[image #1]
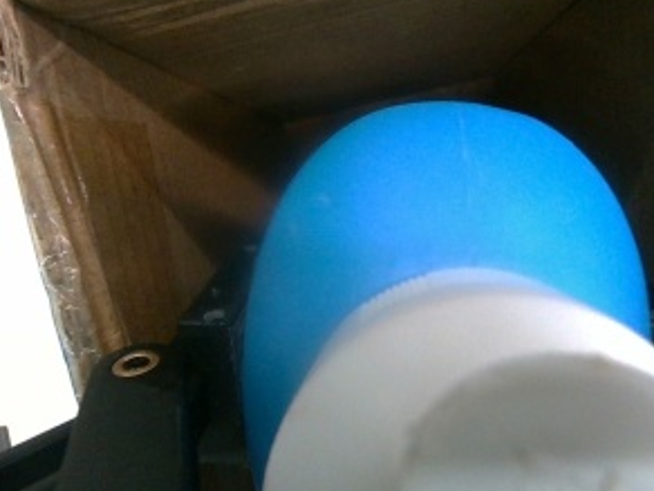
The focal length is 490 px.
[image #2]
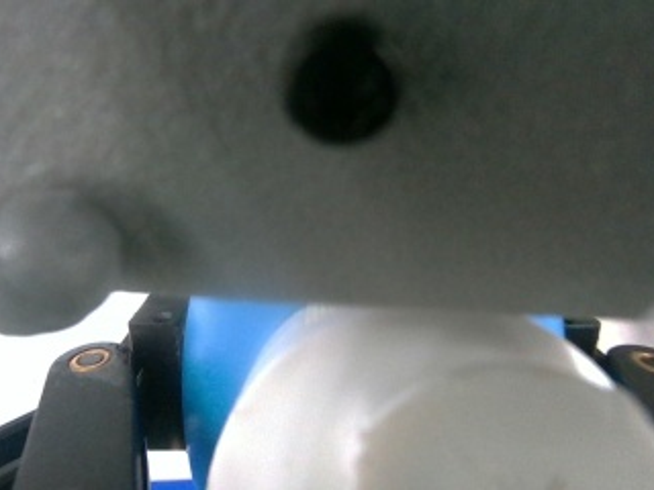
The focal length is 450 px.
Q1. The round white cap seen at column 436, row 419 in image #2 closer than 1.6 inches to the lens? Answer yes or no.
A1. No.

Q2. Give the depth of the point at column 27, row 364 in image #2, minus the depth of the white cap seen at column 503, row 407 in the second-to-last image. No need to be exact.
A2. 9 inches.

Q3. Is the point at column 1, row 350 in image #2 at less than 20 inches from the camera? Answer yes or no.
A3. Yes.

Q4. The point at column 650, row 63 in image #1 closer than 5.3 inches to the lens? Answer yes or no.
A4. Yes.

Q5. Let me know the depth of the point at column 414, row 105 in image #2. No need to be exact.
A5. 2 inches.

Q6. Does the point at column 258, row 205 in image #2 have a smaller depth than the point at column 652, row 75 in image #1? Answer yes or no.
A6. Yes.

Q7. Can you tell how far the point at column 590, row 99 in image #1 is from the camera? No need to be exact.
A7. 4 inches.

